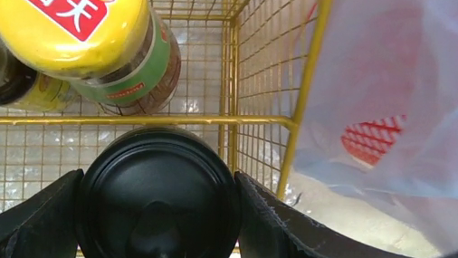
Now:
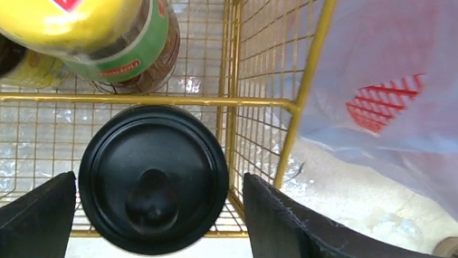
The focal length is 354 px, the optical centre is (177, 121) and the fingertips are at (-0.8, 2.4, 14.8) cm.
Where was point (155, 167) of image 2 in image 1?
[159, 198]
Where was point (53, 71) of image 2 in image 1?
[60, 94]
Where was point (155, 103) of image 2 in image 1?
[158, 124]
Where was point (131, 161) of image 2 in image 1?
[134, 191]
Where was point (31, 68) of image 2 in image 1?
[40, 92]
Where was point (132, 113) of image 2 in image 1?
[135, 138]
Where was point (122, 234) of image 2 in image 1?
out of view
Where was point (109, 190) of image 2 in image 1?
[110, 225]
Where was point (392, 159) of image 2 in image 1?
[382, 197]
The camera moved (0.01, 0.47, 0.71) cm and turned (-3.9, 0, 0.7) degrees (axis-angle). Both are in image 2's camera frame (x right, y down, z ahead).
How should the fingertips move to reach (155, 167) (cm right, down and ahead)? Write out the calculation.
In image 1: (159, 198)
Lens distortion: small
With the camera's turn undone = (159, 198) rotated by (3.9, 0, -0.7) degrees = (160, 173)
Shift in y = 173 − 167 = 6 px, too small to triangulate
Estimated depth ≈ 14.6 cm
Right of the camera = (x − centre x) × depth ÷ focal length = (155 − 177) × 14.6 ÷ 354 = -0.9 cm
Down from the camera = (y − centre y) × depth ÷ focal length = (167 − 121) × 14.6 ÷ 354 = 1.9 cm
From the fingertips = (right, down, depth) − fingertips = (-0.9, 1.9, 14.6) − (-0.8, 2.4, 14.8) = (-0.1, -0.5, -0.2) cm
Between the fingers? yes
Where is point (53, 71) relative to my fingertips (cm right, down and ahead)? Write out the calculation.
In image 1: (60, 94)
Lens distortion: small
With the camera's turn undone = (60, 94) rotated by (3.9, 0, -0.7) degrees = (59, 71)
Shift in x = 59 − 53 = 6 px, too small to triangulate
Estimated depth ≈ 20.2 cm
Right of the camera = (x − centre x) × depth ÷ focal length = (53 − 177) × 20.2 ÷ 354 = -7.1 cm
Down from the camera = (y − centre y) × depth ÷ focal length = (71 − 121) × 20.2 ÷ 354 = -2.9 cm
From the fingertips = (right, down, depth) − fingertips = (-7.1, -2.9, 20.2) − (-0.8, 2.4, 14.8) = (-6.3, -5.3, 5.4) cm
Between the fingers? no
